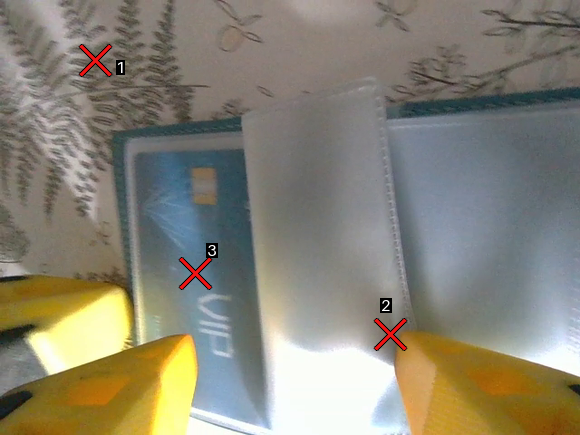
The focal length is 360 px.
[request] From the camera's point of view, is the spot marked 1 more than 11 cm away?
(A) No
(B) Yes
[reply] B
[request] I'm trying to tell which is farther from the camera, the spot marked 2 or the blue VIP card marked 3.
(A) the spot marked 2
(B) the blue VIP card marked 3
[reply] B
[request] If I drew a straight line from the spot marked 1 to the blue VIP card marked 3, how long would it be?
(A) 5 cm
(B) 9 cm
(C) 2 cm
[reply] B
